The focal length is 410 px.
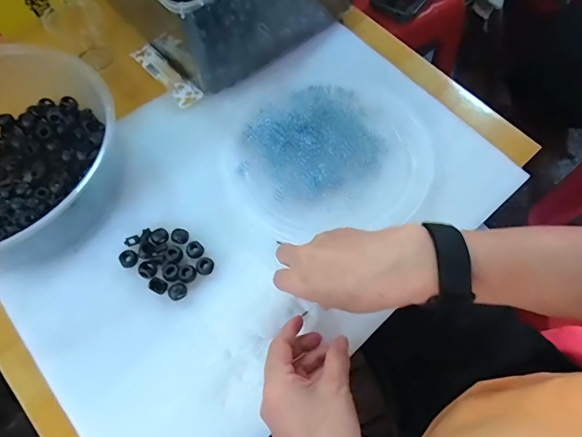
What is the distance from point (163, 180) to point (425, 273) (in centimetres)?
30.3

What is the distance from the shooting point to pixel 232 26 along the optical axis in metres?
0.514

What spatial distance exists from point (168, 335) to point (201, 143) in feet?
0.714

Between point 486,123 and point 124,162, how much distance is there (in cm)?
47.1

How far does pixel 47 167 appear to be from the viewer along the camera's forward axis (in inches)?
18.23

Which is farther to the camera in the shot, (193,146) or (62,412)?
(193,146)

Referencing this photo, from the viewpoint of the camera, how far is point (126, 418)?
0.367 meters

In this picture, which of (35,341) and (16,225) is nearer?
(35,341)

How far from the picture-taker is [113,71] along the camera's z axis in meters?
0.566

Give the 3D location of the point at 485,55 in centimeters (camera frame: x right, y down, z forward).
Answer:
(46.4, -39.0, 94.9)

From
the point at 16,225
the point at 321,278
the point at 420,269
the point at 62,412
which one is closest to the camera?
the point at 420,269

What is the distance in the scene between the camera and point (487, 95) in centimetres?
101.8

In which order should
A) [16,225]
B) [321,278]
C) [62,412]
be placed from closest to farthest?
[321,278], [62,412], [16,225]

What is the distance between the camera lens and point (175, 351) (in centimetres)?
39.4

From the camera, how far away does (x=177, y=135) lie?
482 millimetres

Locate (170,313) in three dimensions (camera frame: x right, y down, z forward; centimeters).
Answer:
(-11.8, 9.3, 40.4)

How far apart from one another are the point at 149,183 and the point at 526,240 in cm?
37.6

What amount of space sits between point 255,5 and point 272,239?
0.301 metres

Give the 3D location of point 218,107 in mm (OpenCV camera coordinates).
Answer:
(-90, -139, 512)

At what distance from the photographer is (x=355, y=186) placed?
0.466m

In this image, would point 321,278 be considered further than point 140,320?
No

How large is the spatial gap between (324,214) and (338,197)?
0.027m

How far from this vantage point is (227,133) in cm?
49.1
